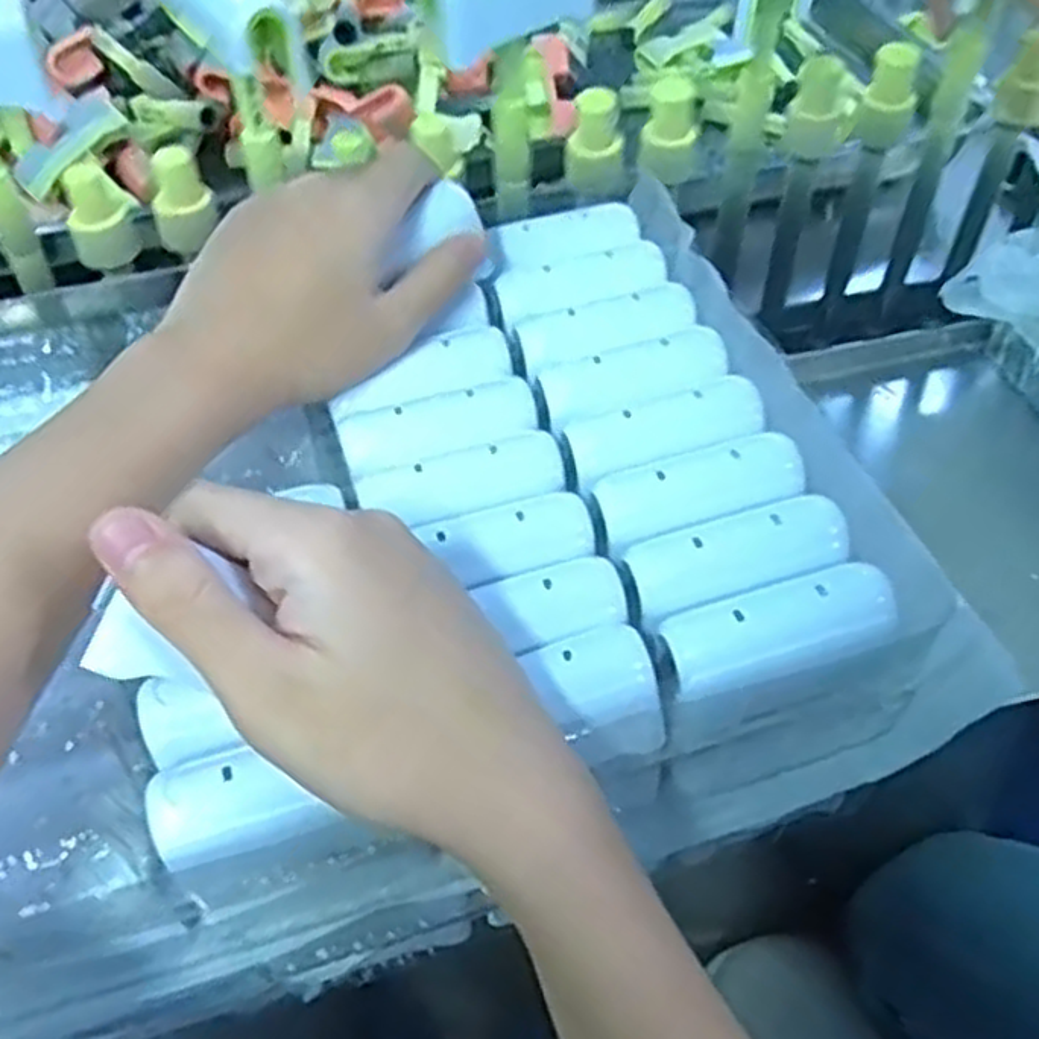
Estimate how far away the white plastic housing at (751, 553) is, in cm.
33.7
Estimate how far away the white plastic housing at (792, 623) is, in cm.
32.2
